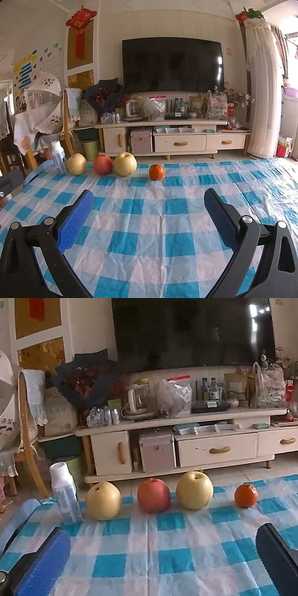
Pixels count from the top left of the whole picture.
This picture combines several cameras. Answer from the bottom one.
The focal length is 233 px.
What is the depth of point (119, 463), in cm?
149.5
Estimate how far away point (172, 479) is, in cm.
151.5
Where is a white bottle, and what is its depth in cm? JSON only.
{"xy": [66, 493], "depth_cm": 45.1}
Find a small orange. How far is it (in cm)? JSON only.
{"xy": [246, 496], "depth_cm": 46.3}
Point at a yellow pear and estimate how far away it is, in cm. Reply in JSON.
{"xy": [103, 500], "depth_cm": 46.1}
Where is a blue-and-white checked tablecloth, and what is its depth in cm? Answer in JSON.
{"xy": [166, 579], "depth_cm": 32.0}
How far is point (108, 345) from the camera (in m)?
1.490
